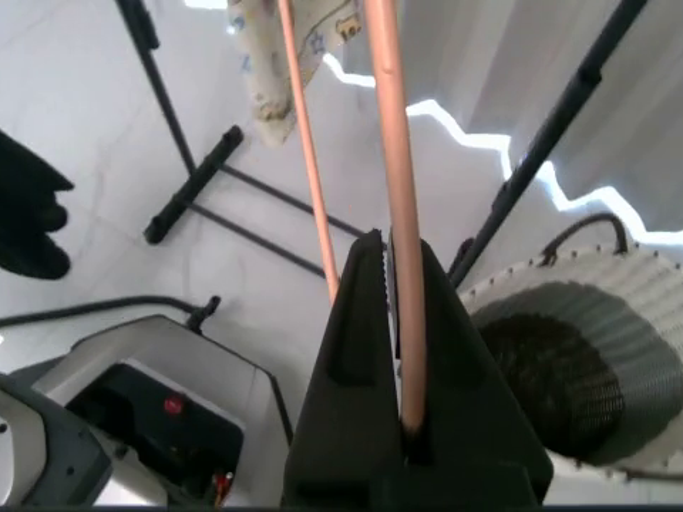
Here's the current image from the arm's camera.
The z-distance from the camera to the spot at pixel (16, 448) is 0.36 m.
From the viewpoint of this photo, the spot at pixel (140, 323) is 0.86 m away.
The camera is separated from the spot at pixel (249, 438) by 0.79 m.
